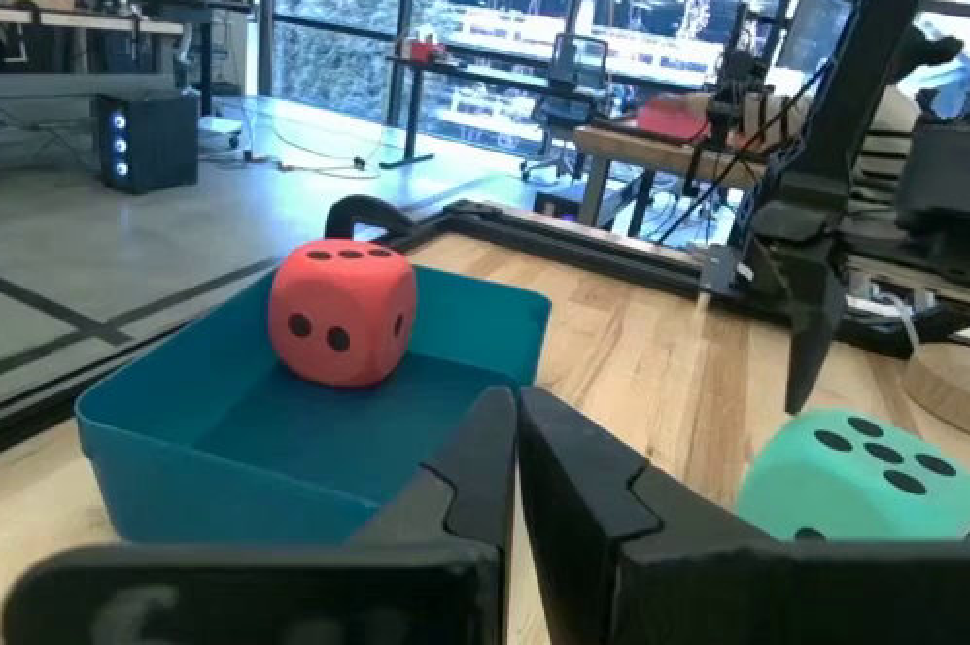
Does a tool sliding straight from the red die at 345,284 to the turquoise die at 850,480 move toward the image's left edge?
no
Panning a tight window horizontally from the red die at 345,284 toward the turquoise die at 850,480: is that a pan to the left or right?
right
